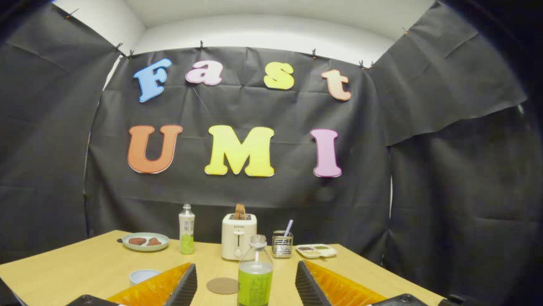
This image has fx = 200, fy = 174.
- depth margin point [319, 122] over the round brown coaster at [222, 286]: 29.4 inches
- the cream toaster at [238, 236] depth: 24.7 inches
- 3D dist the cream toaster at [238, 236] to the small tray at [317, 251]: 13.3 inches
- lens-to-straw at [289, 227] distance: 30.1 inches
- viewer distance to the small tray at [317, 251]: 27.7 inches
